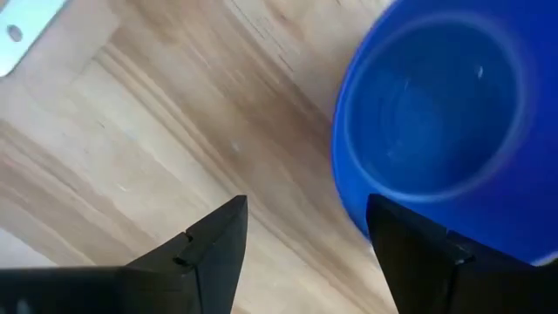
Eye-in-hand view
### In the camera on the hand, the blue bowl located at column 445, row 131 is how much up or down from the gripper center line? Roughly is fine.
0.02 m up.

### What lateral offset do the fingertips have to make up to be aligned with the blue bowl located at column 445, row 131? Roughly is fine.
0.07 m right.

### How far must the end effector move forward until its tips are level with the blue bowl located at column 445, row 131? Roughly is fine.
Approx. 0.04 m.

